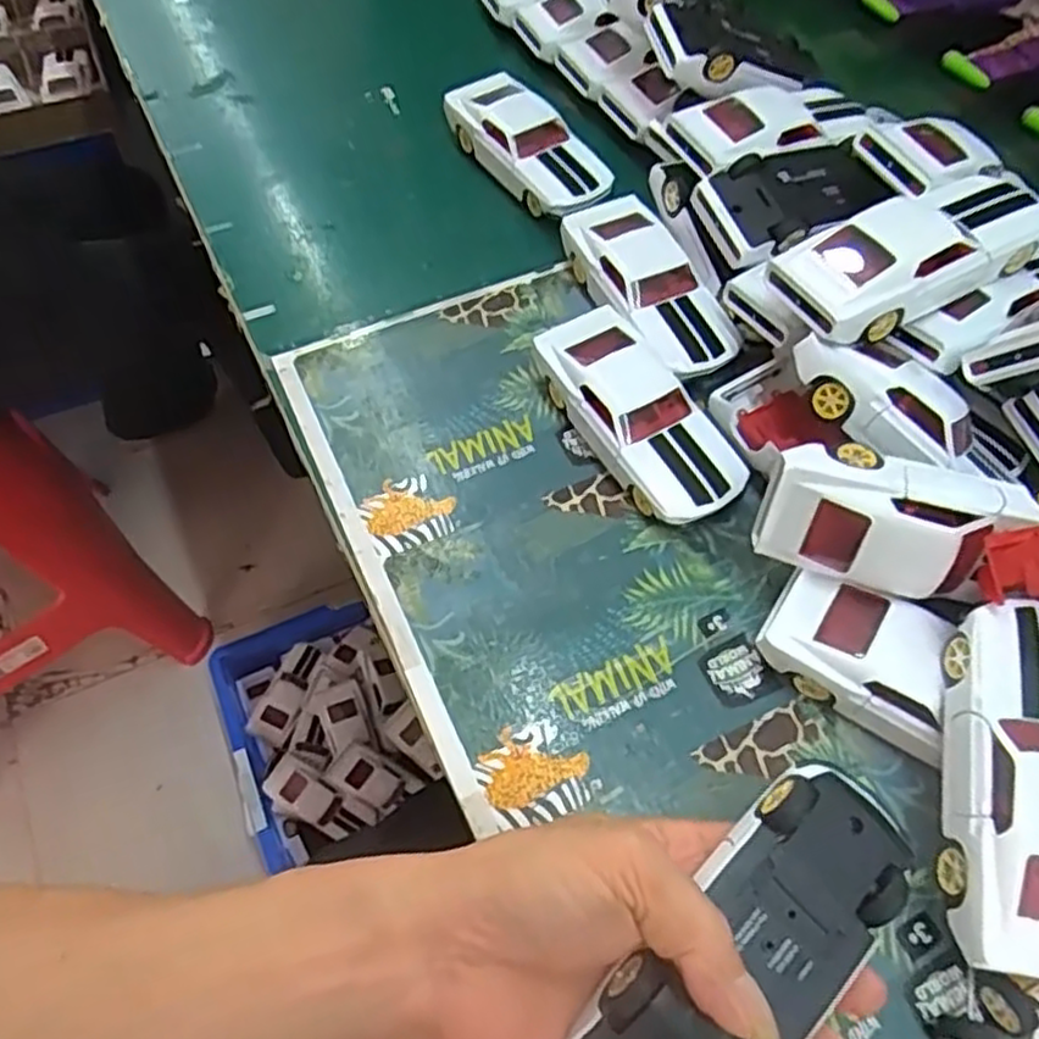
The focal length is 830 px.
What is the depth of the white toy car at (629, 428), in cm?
41.5
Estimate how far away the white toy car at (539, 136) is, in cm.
52.5
